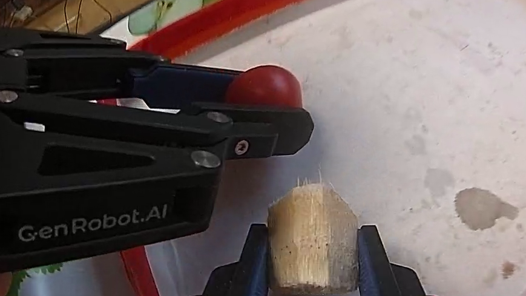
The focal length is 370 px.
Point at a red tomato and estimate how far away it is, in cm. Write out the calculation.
Position in the image: (269, 85)
Edge pixels: (231, 83), (300, 87)
Size in the image = √((300 − 231)² + (87 − 83)²) = 69 px
Actual size ≈ 3.0 cm
Distance = focal length × actual size ÷ size in the image = 370 × 3.0 ÷ 69 = 16.1 cm
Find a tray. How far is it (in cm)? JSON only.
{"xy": [453, 60], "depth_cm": 19.0}
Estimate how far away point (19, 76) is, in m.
0.09
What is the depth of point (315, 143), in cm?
17.2
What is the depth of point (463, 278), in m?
0.13
